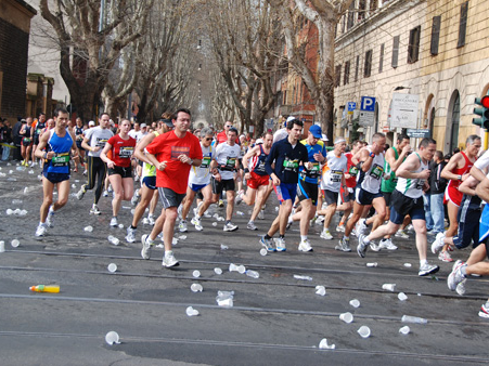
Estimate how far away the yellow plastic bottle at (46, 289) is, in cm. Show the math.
Endpoints: (29, 288), (60, 289)
Actual size: about 28.9 cm
Size in the image = sqrt((60 - 29)^2 + (289 - 288)^2) = 31 px
Focal length: about 680 px
Distance from the camera = focal length * actual size / size in the image = 680 * 28.9 / 31 = 633.9 cm
